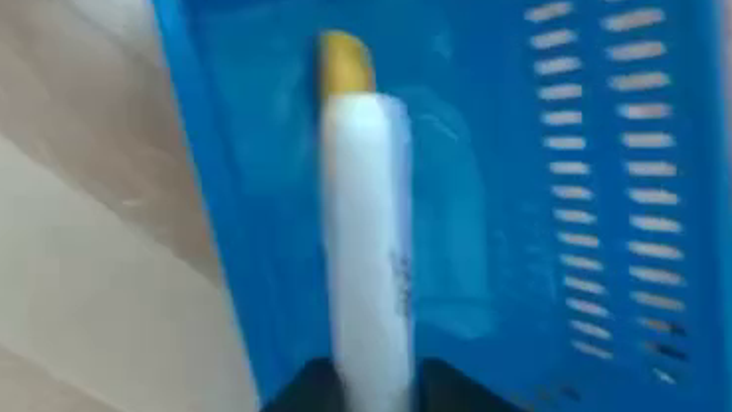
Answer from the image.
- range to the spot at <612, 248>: 17.5 cm
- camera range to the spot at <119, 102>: 16.0 cm
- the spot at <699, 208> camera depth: 15.3 cm
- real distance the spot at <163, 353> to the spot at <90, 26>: 8.6 cm
